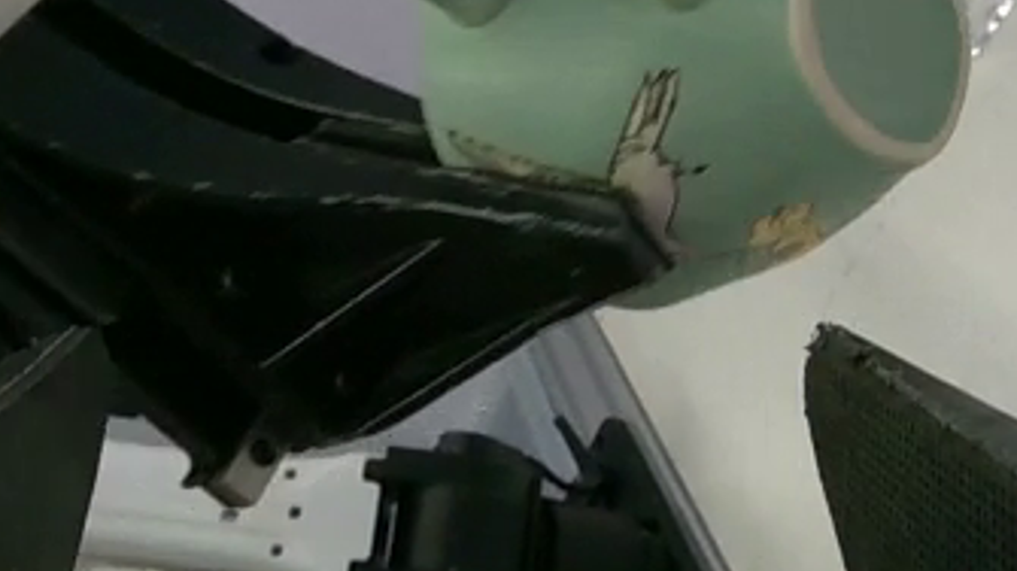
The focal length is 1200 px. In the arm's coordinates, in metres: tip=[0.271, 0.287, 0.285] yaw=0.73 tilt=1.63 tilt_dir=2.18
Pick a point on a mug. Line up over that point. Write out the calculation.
Mug: pixel (711, 37)
Spot straight below the gripper: right of the image
Gap right in the image ≈ 0.027 m, after correcting for the viewing angle (in raw pixels, the point is left of the landing spot)
Gap up in the image ≈ 0.045 m
Image right, in the arm's axes = (cos(yaw), sin(yaw)) = (cos(0.73), sin(0.73)) = (0.745, 0.667)
Image up, in the arm's axes = (-sin(yaw), cos(yaw)) = (-0.667, 0.745)
Move = gap right × image right + gap up × image up = 0.027 × (0.745, 0.667) + 0.045 × (-0.667, 0.745) = (-0.010, 0.052) m
Target = tip + move = (0.271, 0.287) + (-0.010, 0.052) = (0.261, 0.339) m
Distance to move = √((-0.010)² + 0.052²) = 0.053 m
Lined up before the move (within 0.02 m)? 0.053 ≥ 0.02, so no
